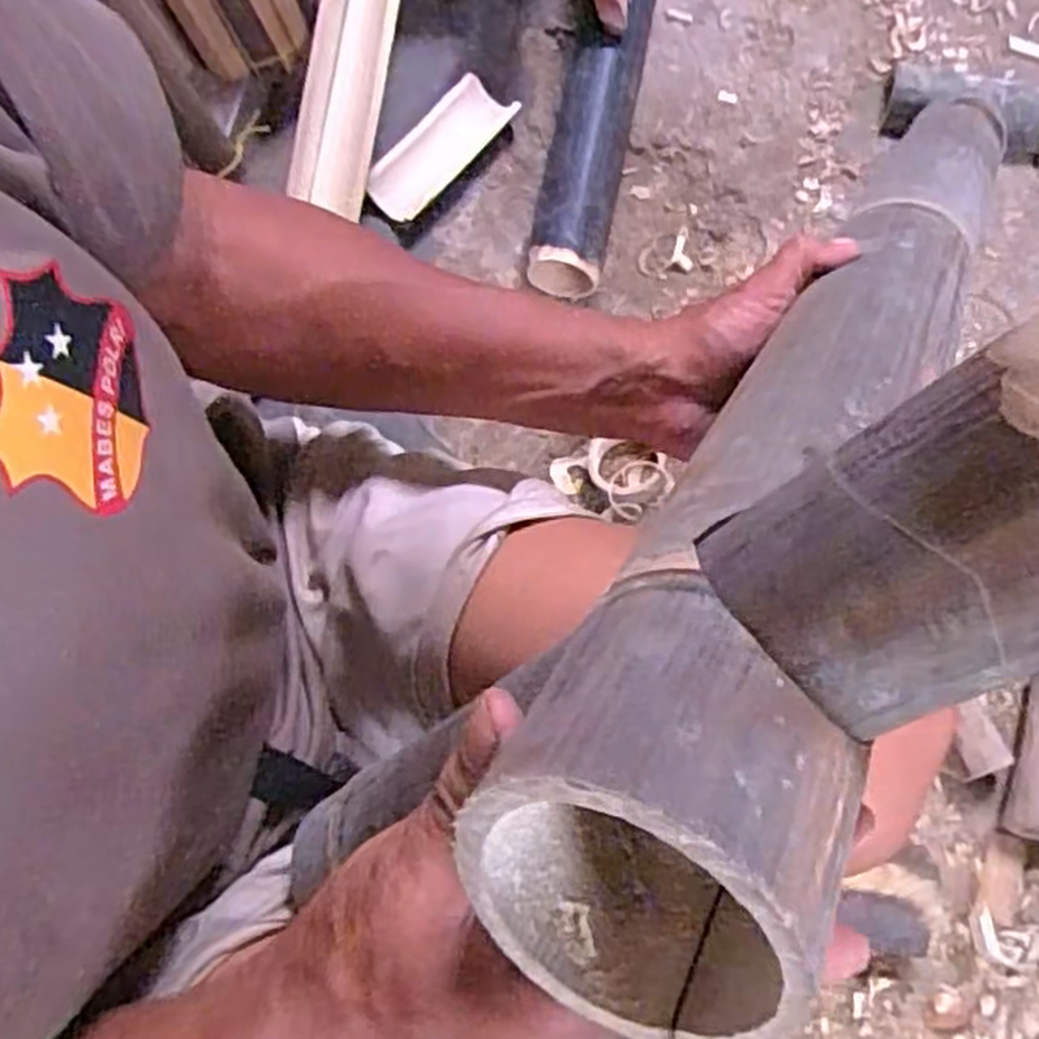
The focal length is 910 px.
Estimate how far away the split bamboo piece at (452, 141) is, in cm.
86.1
